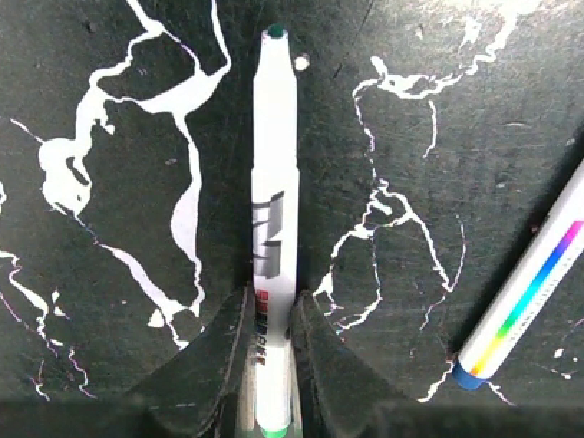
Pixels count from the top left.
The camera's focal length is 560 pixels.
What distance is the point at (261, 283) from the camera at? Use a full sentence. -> From the look of it, the point at (261, 283) is 13.5 cm from the camera.
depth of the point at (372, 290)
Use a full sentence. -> The z-distance from the camera to the point at (372, 290) is 14.8 cm.
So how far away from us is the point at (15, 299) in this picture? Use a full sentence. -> The camera is separated from the point at (15, 299) by 14.8 cm.
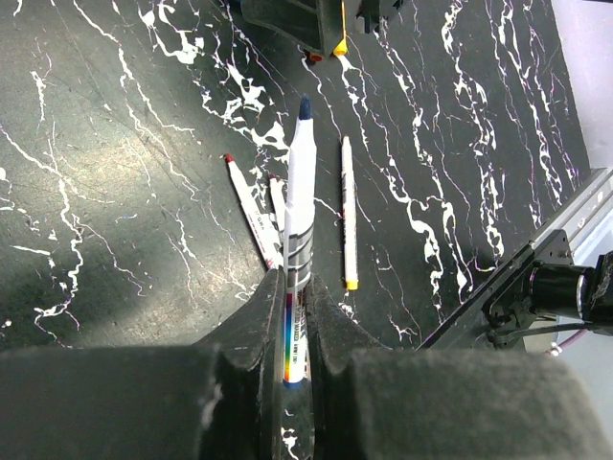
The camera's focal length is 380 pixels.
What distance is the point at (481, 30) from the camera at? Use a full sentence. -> From the look of it, the point at (481, 30) is 42.5 cm from the camera.
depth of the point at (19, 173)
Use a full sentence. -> The z-distance from the camera to the point at (19, 173) is 20.5 cm.
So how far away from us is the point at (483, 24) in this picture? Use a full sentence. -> The camera is separated from the point at (483, 24) by 42.8 cm.
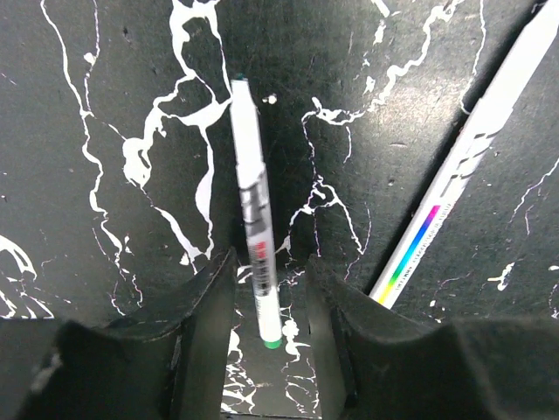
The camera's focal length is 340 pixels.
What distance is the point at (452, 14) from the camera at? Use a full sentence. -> From the look of it, the point at (452, 14) is 9.6 cm from the camera.
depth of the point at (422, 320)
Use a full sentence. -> The z-distance from the camera to the point at (422, 320) is 16.6 cm.
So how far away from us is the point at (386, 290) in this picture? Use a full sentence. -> The camera is separated from the point at (386, 290) by 14.4 cm.
